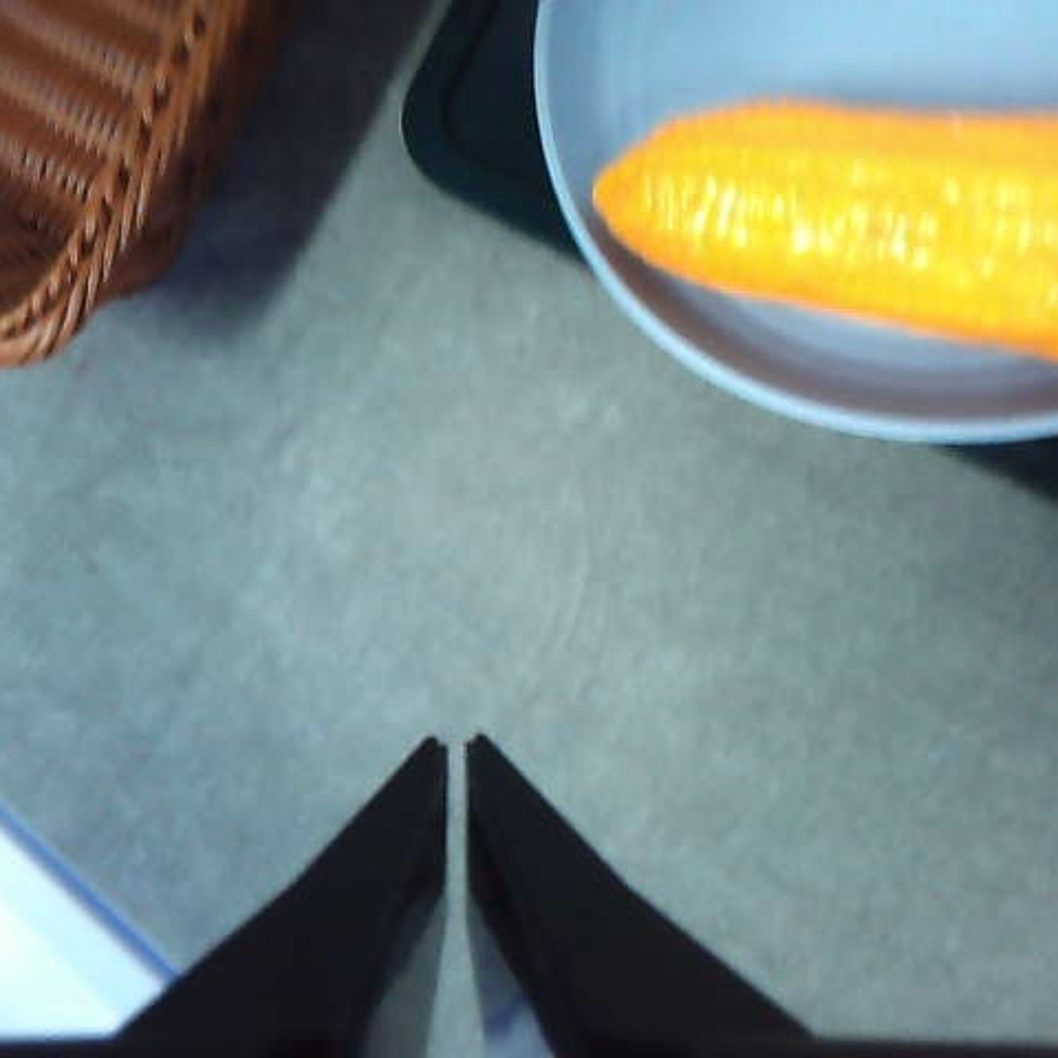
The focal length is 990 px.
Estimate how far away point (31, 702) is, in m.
0.345
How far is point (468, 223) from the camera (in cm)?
29.3
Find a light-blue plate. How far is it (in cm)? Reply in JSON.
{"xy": [622, 65], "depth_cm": 26.3}
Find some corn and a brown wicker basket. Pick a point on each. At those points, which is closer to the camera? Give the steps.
Corn: at (955, 225), depth: about 20.1 cm
Brown wicker basket: at (5, 159), depth: about 35.1 cm
Compare the depths: 20.1 < 35.1
Closer: corn
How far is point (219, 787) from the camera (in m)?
0.315
